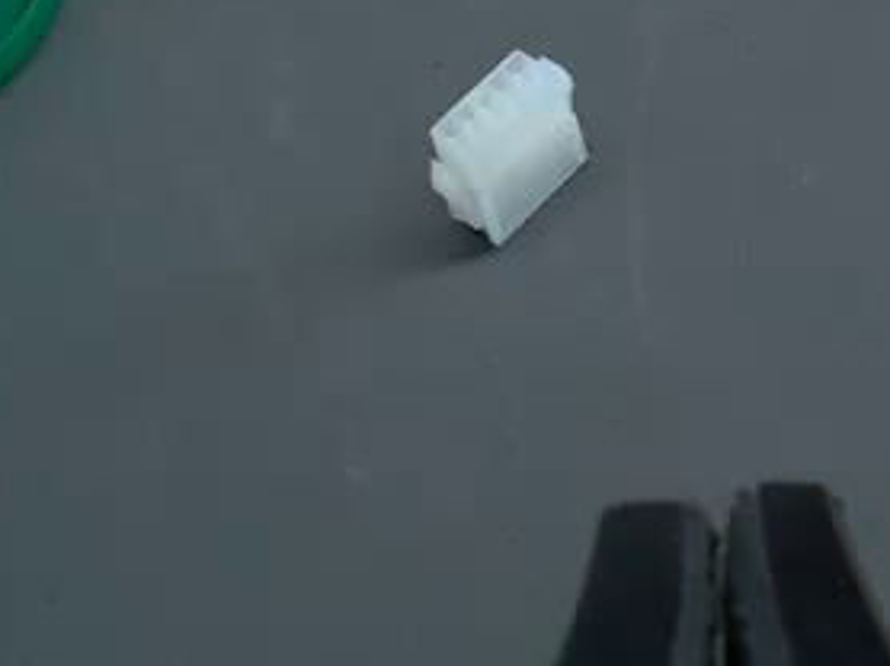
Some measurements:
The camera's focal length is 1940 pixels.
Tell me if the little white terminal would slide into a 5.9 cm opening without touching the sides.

yes

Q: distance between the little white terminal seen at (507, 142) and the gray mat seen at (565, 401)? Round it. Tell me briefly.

Looks like 4 cm.

